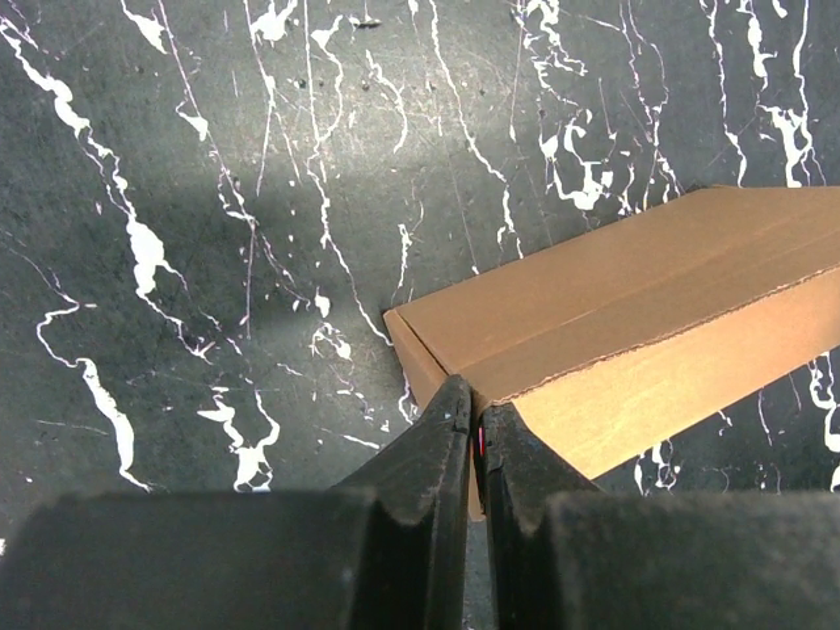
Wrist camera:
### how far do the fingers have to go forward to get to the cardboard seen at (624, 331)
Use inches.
0.4

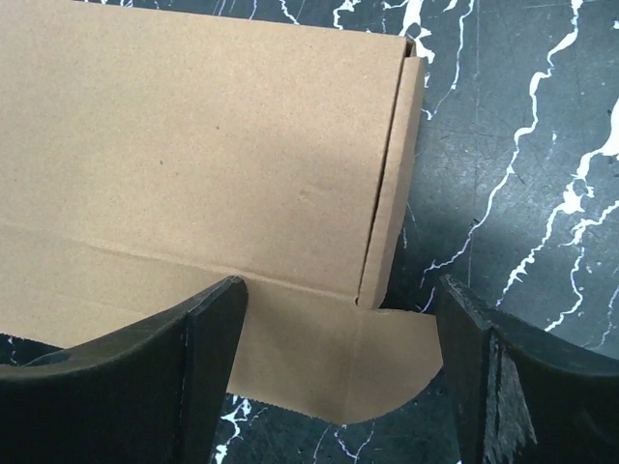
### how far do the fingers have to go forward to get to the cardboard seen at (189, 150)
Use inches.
1.6

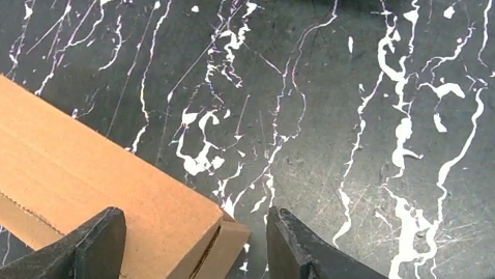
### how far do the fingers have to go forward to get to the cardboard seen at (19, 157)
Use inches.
1.2

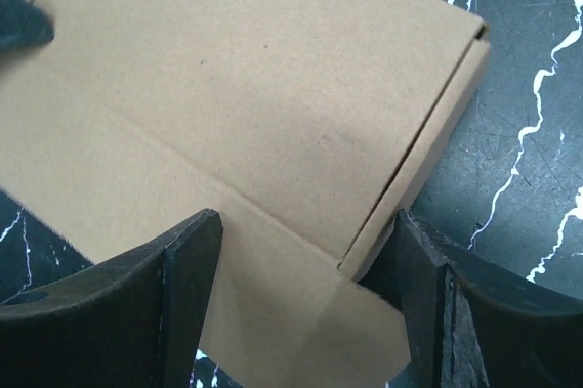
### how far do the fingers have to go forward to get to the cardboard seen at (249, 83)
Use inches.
1.6

